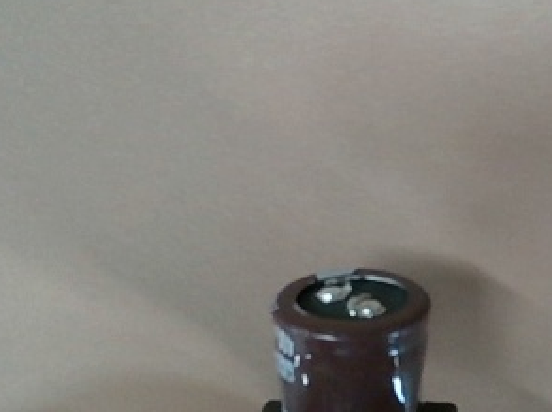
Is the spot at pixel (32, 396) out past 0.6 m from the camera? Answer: nope
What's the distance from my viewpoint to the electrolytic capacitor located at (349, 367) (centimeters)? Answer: approximately 13 cm
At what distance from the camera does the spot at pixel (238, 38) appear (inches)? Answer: approximately 7 in
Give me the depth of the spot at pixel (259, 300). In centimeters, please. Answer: approximately 19 cm
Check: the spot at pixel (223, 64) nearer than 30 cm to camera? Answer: yep
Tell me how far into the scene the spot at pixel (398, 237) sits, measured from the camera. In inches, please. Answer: approximately 7 in
